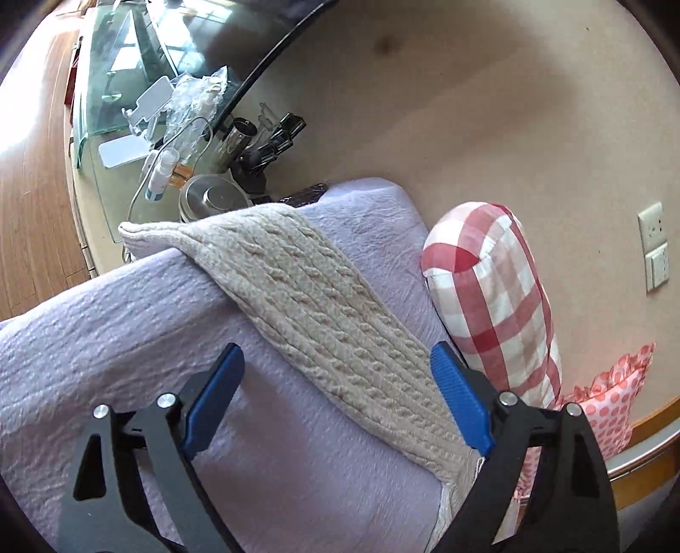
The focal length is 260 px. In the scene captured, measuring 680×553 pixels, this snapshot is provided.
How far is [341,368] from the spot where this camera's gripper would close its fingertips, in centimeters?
2.9

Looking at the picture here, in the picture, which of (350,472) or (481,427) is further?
(350,472)

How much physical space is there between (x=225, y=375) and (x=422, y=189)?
0.45 m

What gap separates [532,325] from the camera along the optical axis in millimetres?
276

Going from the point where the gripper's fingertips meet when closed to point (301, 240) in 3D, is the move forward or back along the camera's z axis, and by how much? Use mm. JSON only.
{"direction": "forward", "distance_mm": 37}

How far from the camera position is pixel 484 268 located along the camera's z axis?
0.26m

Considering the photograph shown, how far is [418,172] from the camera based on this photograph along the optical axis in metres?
0.43

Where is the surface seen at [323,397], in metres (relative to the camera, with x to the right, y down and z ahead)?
(-0.009, 0.069, 0.141)

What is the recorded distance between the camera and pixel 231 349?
10.1 cm

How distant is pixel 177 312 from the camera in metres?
0.10

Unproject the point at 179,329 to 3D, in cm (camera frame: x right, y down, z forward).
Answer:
(-6.8, 2.2, 9.6)

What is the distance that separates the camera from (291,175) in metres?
0.56

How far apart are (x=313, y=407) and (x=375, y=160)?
1.466 ft

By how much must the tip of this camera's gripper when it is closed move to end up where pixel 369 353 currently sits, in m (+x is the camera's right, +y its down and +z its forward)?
(0.021, 0.018, 0.046)

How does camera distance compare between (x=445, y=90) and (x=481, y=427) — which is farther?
(x=445, y=90)

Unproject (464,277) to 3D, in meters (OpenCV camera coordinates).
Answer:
(0.139, -0.001, 0.266)

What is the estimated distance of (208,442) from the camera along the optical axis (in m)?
0.07

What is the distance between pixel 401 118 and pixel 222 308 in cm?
44.9

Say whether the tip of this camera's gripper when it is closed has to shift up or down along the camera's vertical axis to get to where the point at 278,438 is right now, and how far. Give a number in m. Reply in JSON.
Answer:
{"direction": "down", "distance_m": 0.046}

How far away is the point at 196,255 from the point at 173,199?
373 mm

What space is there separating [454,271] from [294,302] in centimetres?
20.2

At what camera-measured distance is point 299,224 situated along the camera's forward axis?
172 millimetres

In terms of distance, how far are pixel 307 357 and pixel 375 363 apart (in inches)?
2.48

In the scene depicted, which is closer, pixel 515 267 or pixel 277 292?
pixel 277 292

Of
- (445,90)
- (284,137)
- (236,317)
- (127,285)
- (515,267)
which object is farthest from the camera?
(284,137)

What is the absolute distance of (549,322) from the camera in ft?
0.99

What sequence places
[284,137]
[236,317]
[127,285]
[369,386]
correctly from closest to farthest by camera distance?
[127,285]
[236,317]
[369,386]
[284,137]
